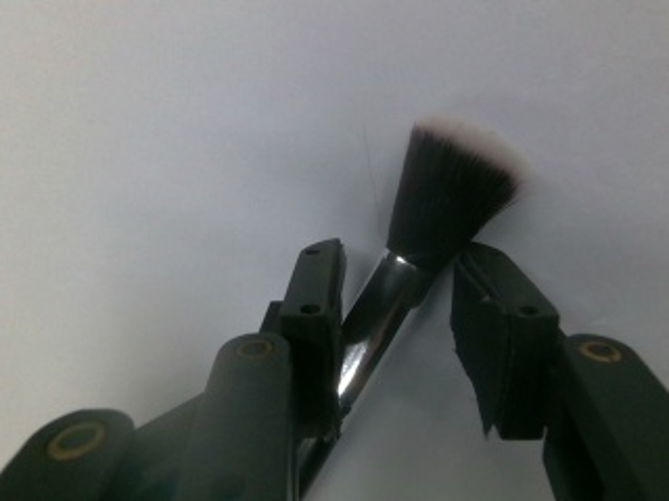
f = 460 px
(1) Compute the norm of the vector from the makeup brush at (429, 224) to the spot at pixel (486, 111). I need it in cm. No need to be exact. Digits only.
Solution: 4
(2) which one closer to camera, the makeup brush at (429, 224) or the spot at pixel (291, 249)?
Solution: makeup brush at (429, 224)
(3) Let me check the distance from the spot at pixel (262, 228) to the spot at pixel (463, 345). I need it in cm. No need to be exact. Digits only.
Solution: 6
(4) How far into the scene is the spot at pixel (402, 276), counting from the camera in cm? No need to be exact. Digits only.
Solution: 8
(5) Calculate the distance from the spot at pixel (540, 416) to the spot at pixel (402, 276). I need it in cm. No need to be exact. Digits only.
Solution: 3
